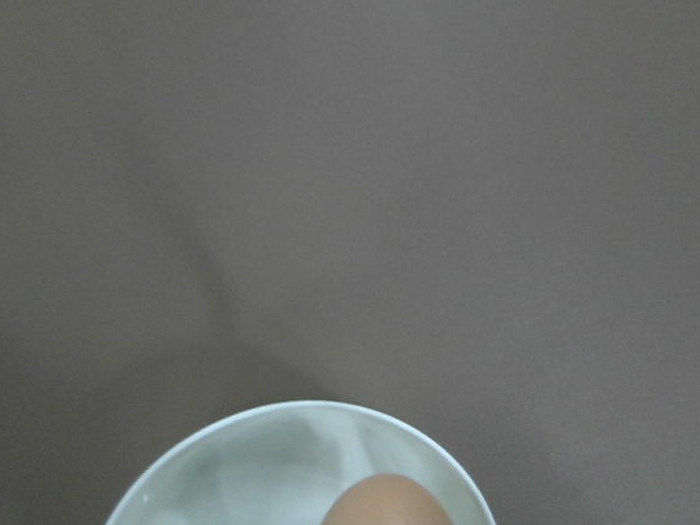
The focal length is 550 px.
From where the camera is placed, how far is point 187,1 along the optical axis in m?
0.19

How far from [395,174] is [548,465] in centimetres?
12.5

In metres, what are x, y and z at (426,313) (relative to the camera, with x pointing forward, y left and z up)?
(0.203, -0.028, -0.019)

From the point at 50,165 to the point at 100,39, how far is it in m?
0.05

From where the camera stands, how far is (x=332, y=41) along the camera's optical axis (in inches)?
7.80

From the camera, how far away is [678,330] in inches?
8.64

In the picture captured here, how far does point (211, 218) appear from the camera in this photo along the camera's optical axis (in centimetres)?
19.1

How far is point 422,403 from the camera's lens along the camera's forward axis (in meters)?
0.20

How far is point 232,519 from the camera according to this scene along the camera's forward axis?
0.19m

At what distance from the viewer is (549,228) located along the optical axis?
0.693ft

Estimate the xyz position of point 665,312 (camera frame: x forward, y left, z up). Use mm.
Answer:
(219, -125, -20)

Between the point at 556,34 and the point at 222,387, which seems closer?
the point at 222,387

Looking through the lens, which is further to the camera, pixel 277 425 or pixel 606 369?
pixel 606 369

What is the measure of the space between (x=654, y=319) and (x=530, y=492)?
0.08 metres

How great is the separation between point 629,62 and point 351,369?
162 mm

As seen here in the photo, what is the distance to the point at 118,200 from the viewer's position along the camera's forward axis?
0.19 m

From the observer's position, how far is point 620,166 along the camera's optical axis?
0.22 m

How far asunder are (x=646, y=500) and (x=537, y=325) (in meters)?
0.08

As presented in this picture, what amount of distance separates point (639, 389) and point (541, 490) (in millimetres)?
56

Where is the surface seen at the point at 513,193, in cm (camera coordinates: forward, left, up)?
(20.9, -6.2, 2.6)
